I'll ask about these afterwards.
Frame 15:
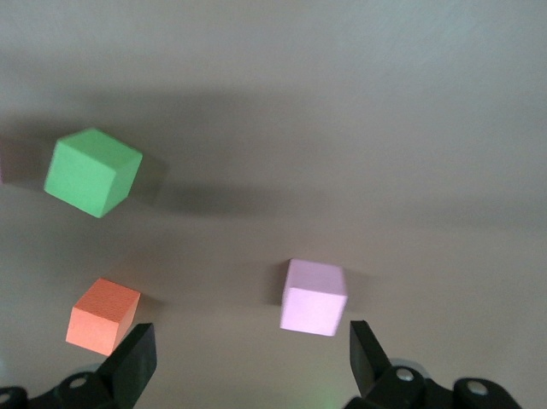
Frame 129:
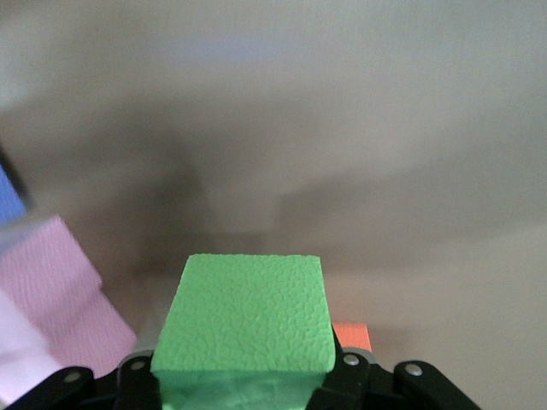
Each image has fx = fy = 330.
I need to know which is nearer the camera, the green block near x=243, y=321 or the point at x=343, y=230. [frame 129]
Closer: the green block near x=243, y=321
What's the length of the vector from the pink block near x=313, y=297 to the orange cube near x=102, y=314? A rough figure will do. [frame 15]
roughly 26 cm
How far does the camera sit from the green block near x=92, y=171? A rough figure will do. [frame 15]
I'd say 32 cm.
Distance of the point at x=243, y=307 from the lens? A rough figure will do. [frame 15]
The depth is 45 cm.
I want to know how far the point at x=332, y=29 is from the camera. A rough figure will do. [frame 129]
Around 16 cm.
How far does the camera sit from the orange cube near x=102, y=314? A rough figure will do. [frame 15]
It's about 41 cm away.
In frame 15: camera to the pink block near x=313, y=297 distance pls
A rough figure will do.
The depth is 36 cm.
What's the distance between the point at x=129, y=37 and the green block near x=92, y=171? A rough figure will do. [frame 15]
Around 14 cm, point to point.
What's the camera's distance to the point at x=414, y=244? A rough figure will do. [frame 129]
22 cm or so.
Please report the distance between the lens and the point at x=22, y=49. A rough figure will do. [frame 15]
The depth is 33 cm.
